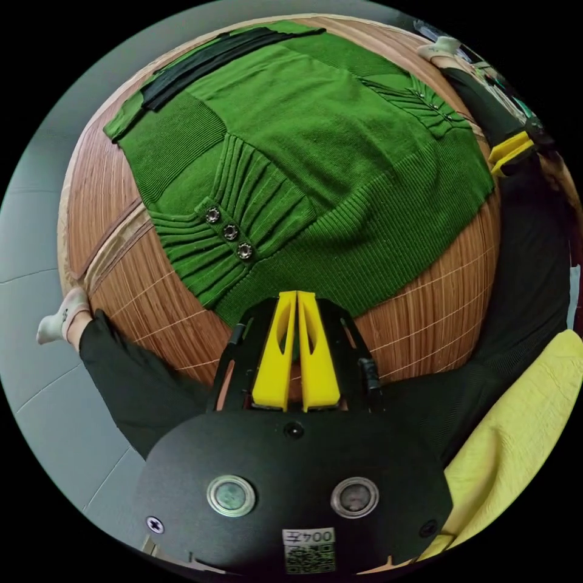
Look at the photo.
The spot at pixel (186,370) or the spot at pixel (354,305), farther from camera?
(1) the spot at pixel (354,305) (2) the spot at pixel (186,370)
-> 2
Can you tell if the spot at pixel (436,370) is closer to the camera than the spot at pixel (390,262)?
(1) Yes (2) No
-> 2
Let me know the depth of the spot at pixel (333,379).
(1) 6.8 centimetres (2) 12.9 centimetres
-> 1
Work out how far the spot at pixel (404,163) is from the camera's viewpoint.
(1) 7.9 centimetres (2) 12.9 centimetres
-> 2
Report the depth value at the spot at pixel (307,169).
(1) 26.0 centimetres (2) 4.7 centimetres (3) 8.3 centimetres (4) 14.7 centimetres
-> 4
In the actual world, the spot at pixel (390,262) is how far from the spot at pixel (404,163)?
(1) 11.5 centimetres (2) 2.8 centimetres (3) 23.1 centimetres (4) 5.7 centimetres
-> 1
